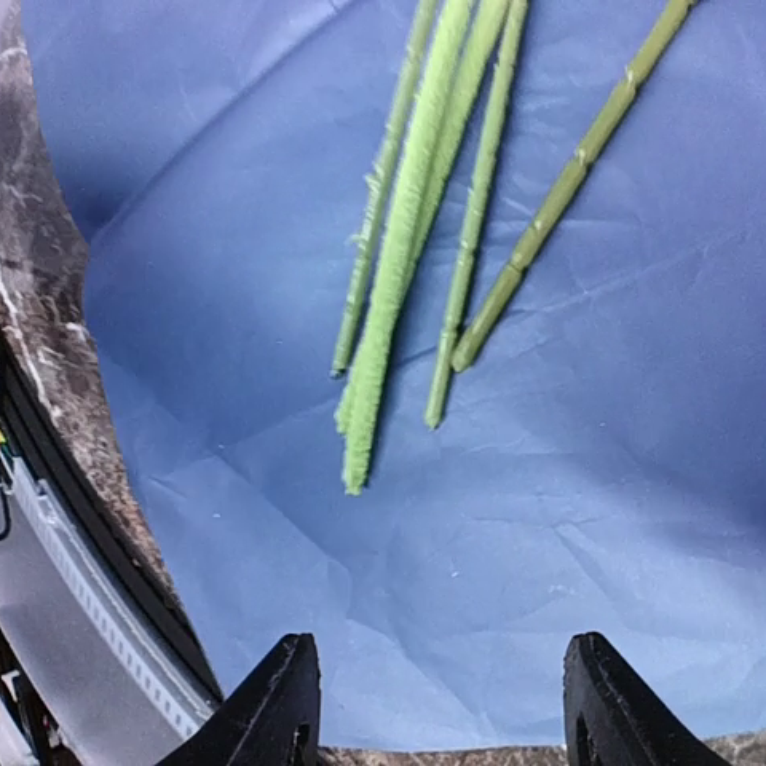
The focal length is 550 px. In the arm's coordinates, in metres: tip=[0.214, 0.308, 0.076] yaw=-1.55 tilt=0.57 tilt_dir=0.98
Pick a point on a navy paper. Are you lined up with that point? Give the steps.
Navy paper: at (694, 458)
Where the gripper would land: (548, 537)
Error right in the image ≈ 0.039 m
Error up in the image ≈ 0.027 m
Image right, in the arm's axes = (cos(yaw), sin(yaw)) = (cos(-1.55), sin(-1.55)) = (0.021, -1.000)
Image up, in the arm's axes = (-sin(yaw), cos(yaw)) = (1.000, 0.021)
Move = error right · image right + error up · image up = 0.039 · (0.021, -1.000) + 0.027 · (1.000, 0.021) = (0.028, -0.038) m
Goal = tip + move = (0.214, 0.308) + (0.028, -0.038) = (0.242, 0.270) m
Length of the move = √(0.028² + (-0.038)²) = 0.047 m
Lined up (within 0.02 m)? 0.047 ≥ 0.02, so no
